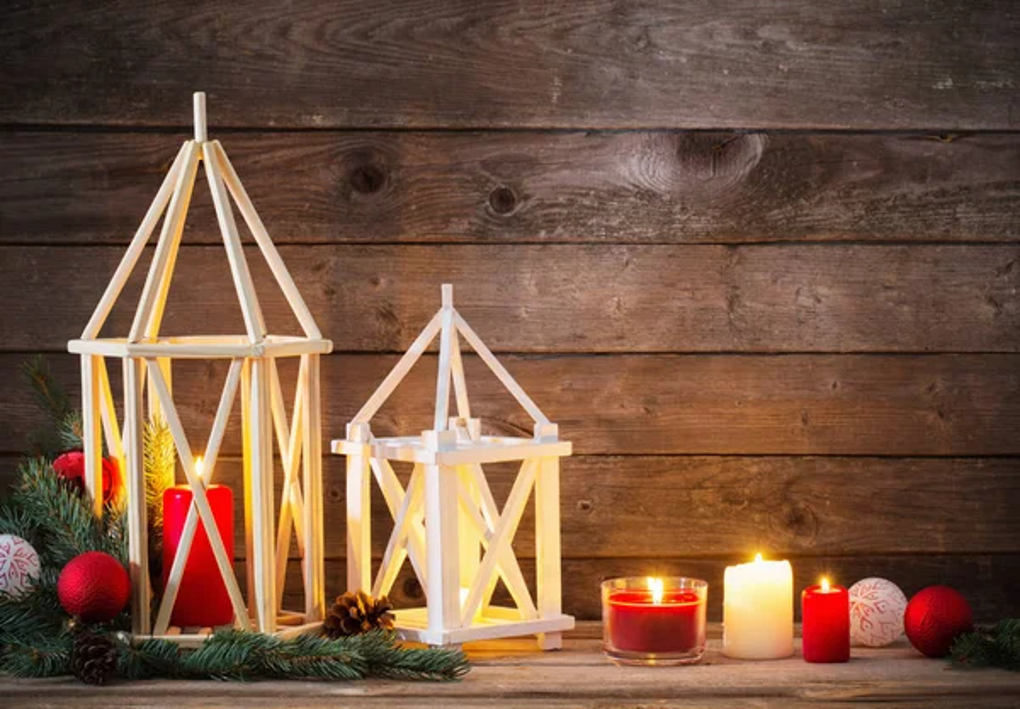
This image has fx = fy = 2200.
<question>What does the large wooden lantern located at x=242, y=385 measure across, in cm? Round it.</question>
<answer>About 21 cm.</answer>
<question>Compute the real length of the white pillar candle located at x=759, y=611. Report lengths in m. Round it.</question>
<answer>About 0.09 m.</answer>
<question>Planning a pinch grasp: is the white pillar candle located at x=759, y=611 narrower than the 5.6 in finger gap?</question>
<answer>Yep.</answer>
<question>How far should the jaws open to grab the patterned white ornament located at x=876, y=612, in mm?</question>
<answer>About 62 mm.</answer>
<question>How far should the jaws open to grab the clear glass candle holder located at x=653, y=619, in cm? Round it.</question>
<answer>About 9 cm.</answer>
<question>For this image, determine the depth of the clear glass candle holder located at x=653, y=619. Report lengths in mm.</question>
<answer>About 1926 mm.</answer>
